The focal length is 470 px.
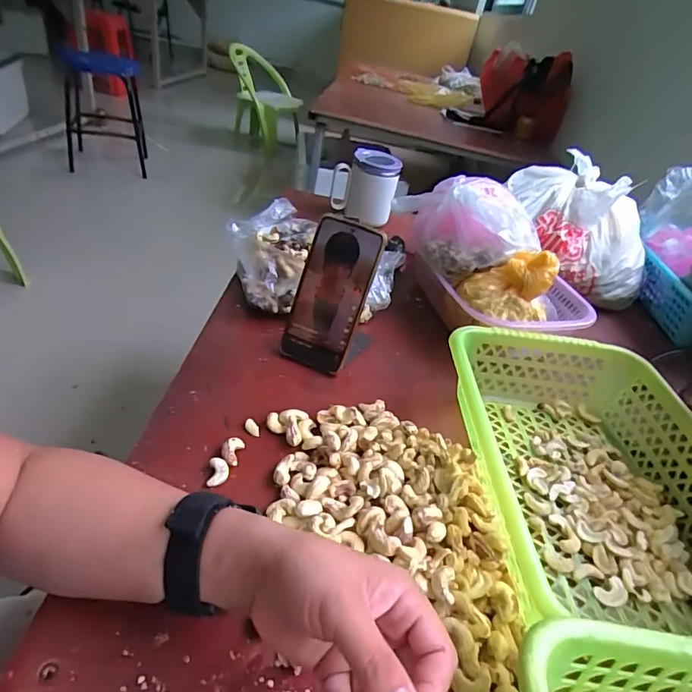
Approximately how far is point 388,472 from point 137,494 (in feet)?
0.657

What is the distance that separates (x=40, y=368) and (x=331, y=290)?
1.838m

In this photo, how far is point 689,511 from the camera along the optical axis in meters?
0.436

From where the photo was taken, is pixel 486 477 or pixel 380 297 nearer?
pixel 486 477

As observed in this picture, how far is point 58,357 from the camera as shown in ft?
6.302

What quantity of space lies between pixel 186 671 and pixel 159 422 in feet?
0.694

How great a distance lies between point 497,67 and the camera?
236.3 centimetres

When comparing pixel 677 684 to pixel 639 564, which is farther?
pixel 639 564

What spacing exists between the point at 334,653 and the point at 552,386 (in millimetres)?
422

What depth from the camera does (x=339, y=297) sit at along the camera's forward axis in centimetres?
51.9

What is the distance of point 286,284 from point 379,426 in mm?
241

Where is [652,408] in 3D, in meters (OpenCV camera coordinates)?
(0.333, 0.068, 0.506)

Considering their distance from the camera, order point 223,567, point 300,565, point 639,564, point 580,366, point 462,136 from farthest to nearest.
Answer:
point 462,136, point 580,366, point 639,564, point 223,567, point 300,565

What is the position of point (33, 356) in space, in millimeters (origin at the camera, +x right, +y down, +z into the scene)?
(-1253, 41, 1868)

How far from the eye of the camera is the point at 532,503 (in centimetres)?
44.4

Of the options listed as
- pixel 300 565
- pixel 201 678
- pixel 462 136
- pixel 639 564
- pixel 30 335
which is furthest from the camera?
pixel 462 136

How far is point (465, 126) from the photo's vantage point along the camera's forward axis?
2.218m

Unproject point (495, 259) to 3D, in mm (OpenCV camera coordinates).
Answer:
(195, -113, 606)

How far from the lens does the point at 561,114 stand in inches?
80.98

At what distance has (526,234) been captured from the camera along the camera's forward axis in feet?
2.040

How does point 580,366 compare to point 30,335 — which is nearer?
point 580,366

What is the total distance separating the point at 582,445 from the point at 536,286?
0.643 ft

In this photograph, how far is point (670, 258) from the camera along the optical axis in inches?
32.35
